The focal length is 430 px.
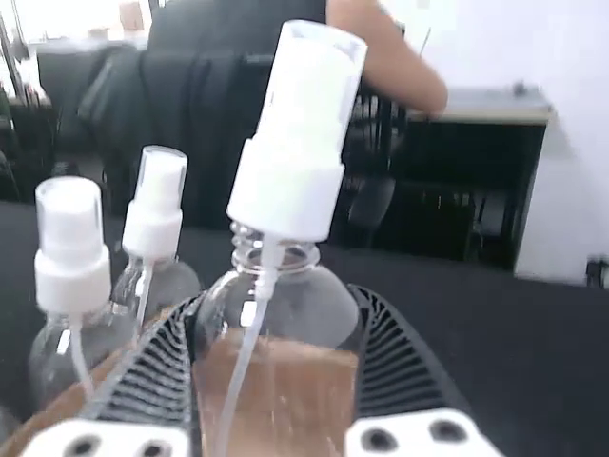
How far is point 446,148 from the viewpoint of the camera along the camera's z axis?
1.586 m

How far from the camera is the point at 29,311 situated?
32.3 cm

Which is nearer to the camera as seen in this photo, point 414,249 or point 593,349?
point 593,349

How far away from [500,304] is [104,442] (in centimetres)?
29.2

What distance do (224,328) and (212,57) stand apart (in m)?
0.531

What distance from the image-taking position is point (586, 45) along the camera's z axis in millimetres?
1352

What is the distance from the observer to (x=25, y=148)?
2.178 metres

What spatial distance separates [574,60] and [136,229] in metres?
1.645

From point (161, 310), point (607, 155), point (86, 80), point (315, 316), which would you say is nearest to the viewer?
point (315, 316)

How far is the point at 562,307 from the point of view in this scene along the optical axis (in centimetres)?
29.8

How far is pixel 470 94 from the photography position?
164.8cm

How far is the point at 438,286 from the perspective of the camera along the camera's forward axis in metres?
0.327

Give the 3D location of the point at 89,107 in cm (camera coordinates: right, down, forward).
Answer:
(-27.5, -15.3, 56.9)

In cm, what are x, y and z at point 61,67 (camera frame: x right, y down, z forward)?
(-34.3, -22.6, 62.5)

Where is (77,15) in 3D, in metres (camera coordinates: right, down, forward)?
(-1.247, -1.169, 2.430)

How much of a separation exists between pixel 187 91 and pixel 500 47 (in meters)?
1.431

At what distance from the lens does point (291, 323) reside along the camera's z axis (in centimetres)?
10.7

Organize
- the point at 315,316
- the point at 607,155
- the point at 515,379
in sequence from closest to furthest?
the point at 315,316 → the point at 515,379 → the point at 607,155

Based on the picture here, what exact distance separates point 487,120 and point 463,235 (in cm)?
44.3

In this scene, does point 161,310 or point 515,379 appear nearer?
point 161,310

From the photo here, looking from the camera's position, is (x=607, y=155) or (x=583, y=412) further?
(x=607, y=155)

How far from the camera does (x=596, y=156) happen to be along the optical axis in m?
1.429

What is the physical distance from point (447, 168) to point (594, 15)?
2.079 ft
